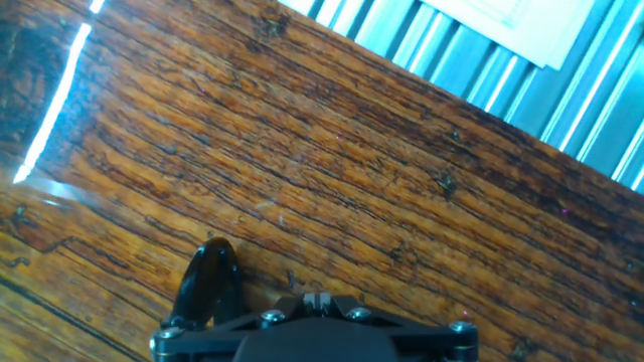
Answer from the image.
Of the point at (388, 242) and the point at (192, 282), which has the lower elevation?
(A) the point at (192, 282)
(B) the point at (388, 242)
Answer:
(B) the point at (388, 242)
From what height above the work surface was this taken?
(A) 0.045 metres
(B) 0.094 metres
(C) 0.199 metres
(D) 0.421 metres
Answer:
(D) 0.421 metres
